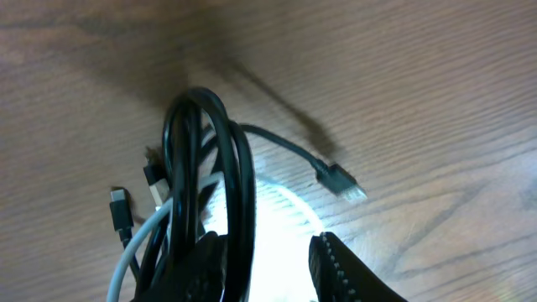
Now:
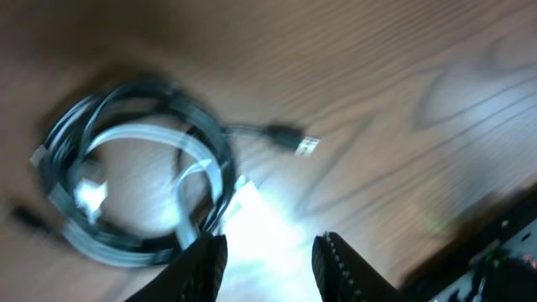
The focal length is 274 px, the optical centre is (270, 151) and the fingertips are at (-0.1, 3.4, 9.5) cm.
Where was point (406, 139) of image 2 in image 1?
[513, 216]
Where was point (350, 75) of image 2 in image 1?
[467, 140]
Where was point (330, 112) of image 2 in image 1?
[437, 176]
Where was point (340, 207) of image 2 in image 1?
[427, 276]
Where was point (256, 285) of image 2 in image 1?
out of view
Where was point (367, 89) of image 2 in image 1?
[482, 157]
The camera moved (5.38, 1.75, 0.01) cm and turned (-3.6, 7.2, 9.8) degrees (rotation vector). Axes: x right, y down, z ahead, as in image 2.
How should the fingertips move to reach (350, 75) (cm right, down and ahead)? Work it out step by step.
Match in image 1: (467, 140)
Lens distortion: small
With the camera's turn undone = (467, 140) rotated by (3.6, -7.2, -9.8) degrees = (415, 96)
Shift in x = 415 − 350 = 65 px
Pixels from centre = 415 − 270 = 145 px
Depth = (focal length × move right − pixels from centre × move ahead) / shift = (274 × 5.38 − 145 × 0.01) / 65 = (1474.12 − 1.45) / 65 = 1472.67 / 65 = 22.7 cm
Right of the camera = (x − centre x) × depth / focal length = (350 − 270) × 22.7 / 274 = 6.6 cm
Down from the camera = (y − centre y) × depth / focal length = (75 − 151) × 22.7 / 274 = -6.3 cm
Offset = (right, down, depth) − fingertips = (6.6, -6.3, 22.7) − (-0.1, 3.4, 9.5) = (6.7, -9.7, 13.2) cm
Between the fingers? no
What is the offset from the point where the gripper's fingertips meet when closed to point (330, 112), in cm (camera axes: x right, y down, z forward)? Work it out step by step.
Match in image 1: (437, 176)
Lens distortion: small
With the camera's turn undone = (437, 176) rotated by (3.6, -7.2, -9.8) degrees = (393, 134)
Shift in x = 393 − 330 = 63 px
Pixels from centre = 393 − 270 = 123 px
Depth = (focal length × move right − pixels from centre × move ahead) / shift = (274 × 5.38 − 123 × 0.01) / 63 = (1474.12 − 1.23) / 63 = 1472.89 / 63 = 23.4 cm
Right of the camera = (x − centre x) × depth / focal length = (330 − 270) × 23.4 / 274 = 5.1 cm
Down from the camera = (y − centre y) × depth / focal length = (112 − 151) × 23.4 / 274 = -3.3 cm
Offset = (right, down, depth) − fingertips = (5.1, -3.3, 23.4) − (-0.1, 3.4, 9.5) = (5.2, -6.7, 13.9) cm
Between the fingers? no
